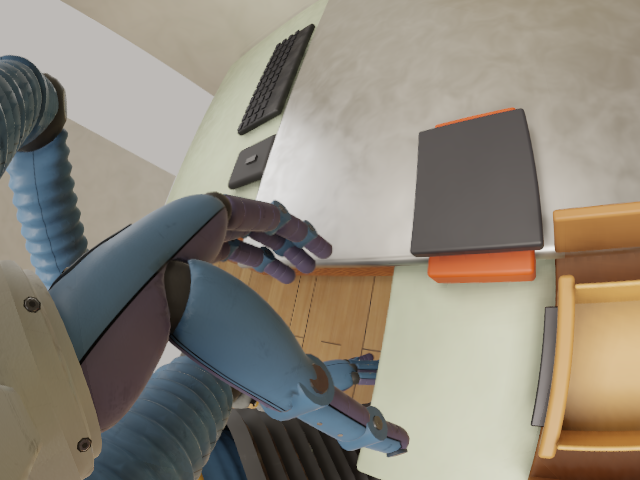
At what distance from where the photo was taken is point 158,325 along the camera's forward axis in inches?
2.73

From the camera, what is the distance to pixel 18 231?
2.818m

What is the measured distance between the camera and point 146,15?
158.8cm

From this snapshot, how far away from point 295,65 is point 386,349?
3.689 ft

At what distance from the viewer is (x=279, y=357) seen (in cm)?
9.0

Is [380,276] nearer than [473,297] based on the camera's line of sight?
No

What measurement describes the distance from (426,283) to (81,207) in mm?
4824

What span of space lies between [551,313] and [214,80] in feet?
8.781

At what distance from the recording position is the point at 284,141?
623 mm

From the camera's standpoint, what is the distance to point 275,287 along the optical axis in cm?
197.0

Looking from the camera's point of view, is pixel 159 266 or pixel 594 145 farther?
pixel 594 145

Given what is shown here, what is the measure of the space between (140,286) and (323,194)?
1.368ft

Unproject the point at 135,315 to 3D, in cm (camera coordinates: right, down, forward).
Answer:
(-4.4, 1.8, 6.3)

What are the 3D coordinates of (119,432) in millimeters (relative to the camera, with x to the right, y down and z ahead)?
(-119, 115, 134)

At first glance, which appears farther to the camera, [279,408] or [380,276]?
[380,276]

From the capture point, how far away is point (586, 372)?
0.586 feet

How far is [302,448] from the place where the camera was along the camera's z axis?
0.521 meters

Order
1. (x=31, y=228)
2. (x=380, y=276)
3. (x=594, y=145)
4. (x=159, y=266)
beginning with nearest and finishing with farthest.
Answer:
(x=159, y=266) → (x=594, y=145) → (x=31, y=228) → (x=380, y=276)

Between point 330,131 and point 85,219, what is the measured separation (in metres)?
4.580

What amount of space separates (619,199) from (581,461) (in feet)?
0.775

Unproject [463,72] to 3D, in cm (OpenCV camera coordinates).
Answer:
(20.7, -24.1, 37.2)

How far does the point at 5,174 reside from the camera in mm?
2649

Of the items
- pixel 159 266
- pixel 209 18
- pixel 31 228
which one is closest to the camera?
pixel 159 266
